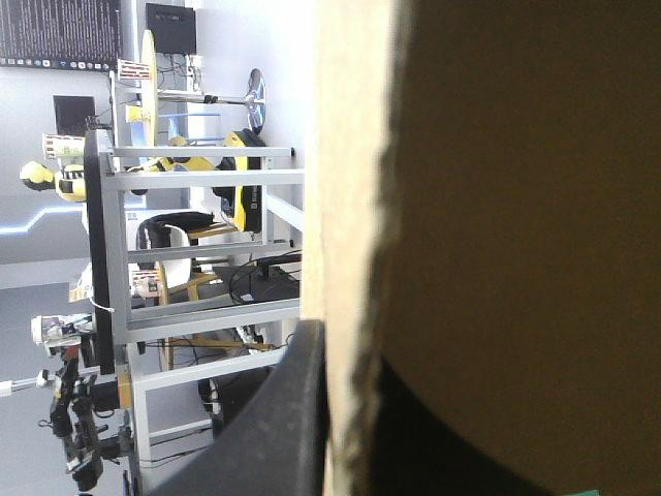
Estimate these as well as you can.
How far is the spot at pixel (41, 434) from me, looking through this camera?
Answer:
124.0 in
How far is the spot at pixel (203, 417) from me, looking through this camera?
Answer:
109.5 in
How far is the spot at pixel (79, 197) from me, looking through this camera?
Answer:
124.3 in
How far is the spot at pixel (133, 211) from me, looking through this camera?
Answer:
199.0 in
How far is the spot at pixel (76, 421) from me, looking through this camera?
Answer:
80.3 in
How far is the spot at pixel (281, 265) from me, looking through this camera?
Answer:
116.8 in
